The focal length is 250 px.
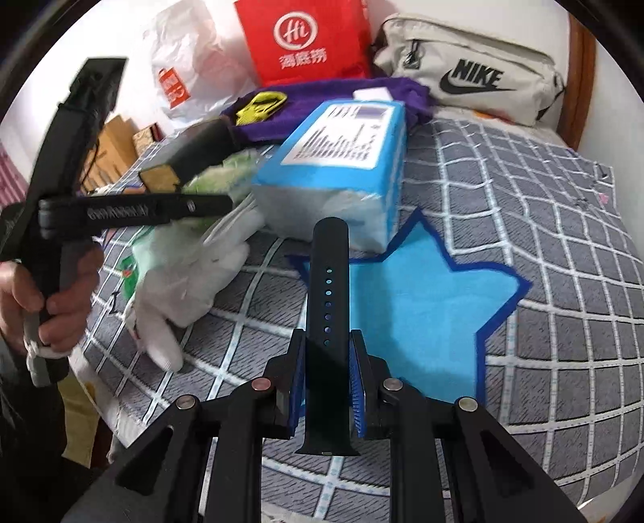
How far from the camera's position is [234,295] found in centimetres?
16.6

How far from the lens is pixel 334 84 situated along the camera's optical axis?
0.358 m

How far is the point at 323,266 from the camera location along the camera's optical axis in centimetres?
12.5

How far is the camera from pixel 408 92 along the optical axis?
28.6 centimetres

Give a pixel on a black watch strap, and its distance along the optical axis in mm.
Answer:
[327, 297], 118 mm

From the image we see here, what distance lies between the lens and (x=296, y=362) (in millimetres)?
91

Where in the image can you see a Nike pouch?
(475, 68)

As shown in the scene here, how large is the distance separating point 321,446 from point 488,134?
15.55 inches

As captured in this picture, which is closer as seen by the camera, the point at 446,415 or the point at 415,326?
the point at 446,415

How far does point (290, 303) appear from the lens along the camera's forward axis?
0.511 ft

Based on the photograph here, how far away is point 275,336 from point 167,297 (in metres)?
0.086

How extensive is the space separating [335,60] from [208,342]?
481mm

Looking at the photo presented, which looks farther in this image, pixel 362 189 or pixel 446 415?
pixel 362 189

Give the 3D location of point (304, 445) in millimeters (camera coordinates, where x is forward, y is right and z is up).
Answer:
(92, -10, -77)

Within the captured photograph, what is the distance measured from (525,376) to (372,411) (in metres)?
0.105

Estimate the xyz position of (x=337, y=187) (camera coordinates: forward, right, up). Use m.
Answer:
(0.133, 0.005, 0.048)

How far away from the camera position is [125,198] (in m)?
0.088

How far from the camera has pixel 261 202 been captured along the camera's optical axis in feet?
0.531

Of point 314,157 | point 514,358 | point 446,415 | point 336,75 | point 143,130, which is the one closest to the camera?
point 446,415
